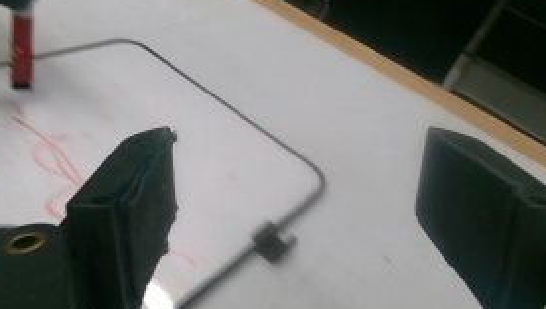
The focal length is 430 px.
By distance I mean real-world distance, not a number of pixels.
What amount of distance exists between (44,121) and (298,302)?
176 mm

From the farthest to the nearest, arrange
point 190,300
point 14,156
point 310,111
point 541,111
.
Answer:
1. point 541,111
2. point 310,111
3. point 14,156
4. point 190,300

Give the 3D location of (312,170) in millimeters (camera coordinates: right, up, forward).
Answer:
(26, -10, 285)

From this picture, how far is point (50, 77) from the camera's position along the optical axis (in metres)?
0.278

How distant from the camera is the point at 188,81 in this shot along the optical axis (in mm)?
324

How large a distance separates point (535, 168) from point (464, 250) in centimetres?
35.2

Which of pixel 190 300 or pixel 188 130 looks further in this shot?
pixel 188 130

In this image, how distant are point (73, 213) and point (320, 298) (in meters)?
0.168

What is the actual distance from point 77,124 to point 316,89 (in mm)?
205

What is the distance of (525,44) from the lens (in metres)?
1.479

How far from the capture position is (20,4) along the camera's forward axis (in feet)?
0.666

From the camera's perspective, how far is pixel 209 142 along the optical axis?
27.5 cm

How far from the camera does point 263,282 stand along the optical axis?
0.689ft

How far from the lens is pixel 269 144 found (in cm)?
29.3

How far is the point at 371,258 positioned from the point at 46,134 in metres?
0.196

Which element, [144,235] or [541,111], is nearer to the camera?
[144,235]

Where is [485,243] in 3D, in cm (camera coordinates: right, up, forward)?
(4.0, -1.7, 8.1)

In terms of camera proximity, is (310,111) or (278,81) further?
(278,81)

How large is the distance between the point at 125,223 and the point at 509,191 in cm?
6.6

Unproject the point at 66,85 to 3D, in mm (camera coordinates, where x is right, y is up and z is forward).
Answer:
(-136, 45, 276)

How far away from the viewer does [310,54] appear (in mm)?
433

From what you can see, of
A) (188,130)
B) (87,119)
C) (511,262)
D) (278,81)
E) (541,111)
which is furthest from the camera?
(541,111)

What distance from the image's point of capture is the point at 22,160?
21.8 centimetres
